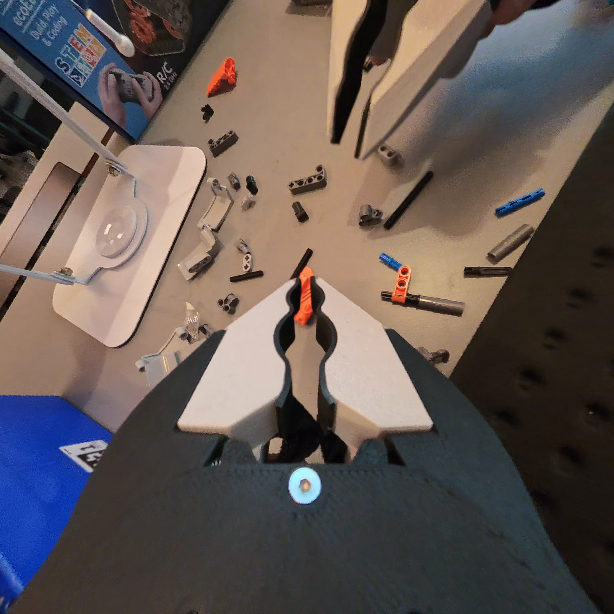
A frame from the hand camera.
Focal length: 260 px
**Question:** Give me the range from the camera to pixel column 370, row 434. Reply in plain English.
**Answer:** Around 6.4 cm.

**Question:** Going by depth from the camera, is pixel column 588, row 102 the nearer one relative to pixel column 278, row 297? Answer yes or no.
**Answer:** no

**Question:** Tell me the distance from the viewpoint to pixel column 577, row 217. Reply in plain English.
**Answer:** About 12.6 cm from the camera.

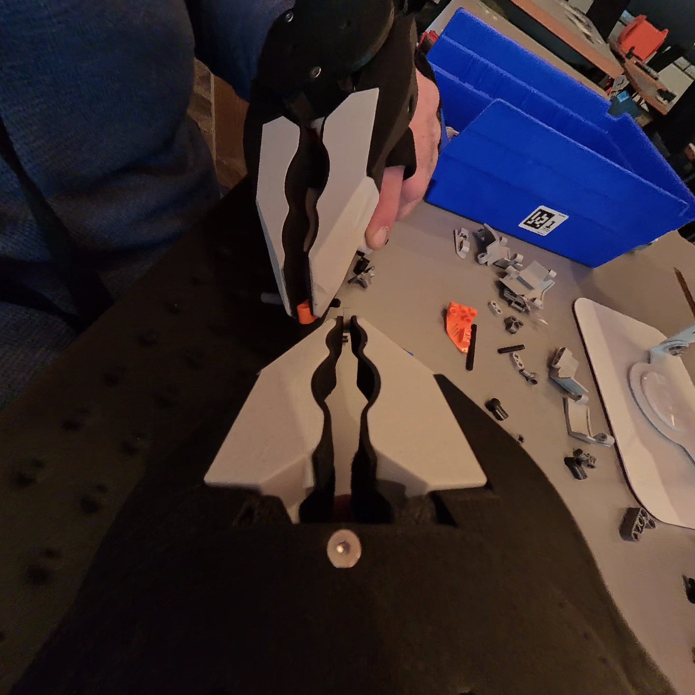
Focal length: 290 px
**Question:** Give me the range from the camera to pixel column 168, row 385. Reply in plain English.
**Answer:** Around 13.5 cm.

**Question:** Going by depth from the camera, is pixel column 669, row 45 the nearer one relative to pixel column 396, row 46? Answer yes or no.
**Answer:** no

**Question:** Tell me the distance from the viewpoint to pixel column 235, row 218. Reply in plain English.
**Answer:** About 19.1 cm from the camera.

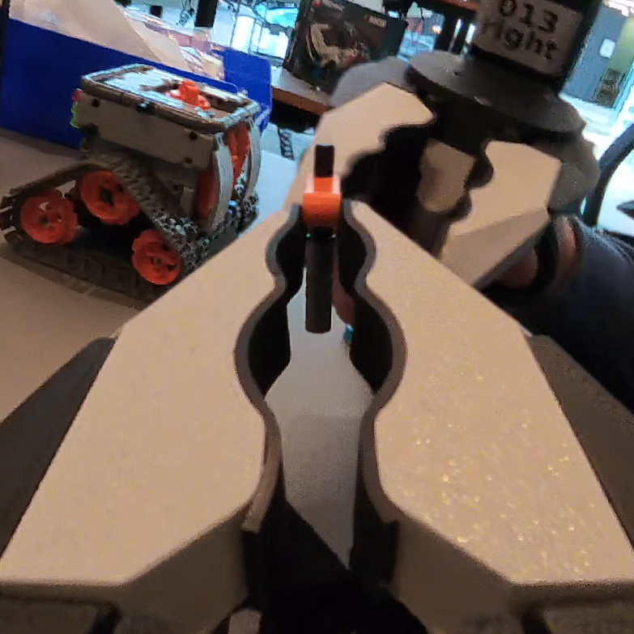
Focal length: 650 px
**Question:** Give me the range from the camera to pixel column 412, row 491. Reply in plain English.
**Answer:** Around 7.3 cm.

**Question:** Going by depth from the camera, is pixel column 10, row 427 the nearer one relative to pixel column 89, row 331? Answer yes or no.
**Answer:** yes

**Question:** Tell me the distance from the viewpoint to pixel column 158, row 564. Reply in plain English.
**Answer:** About 6.6 cm from the camera.

